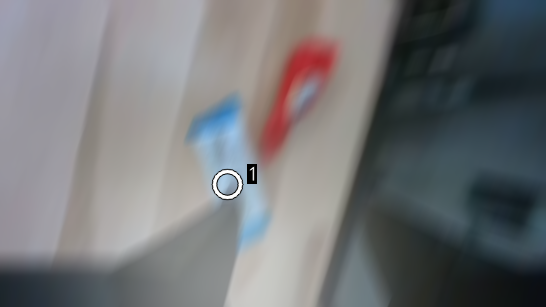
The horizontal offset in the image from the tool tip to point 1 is 1.6 inches left.
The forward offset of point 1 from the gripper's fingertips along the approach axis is 2.7 inches.
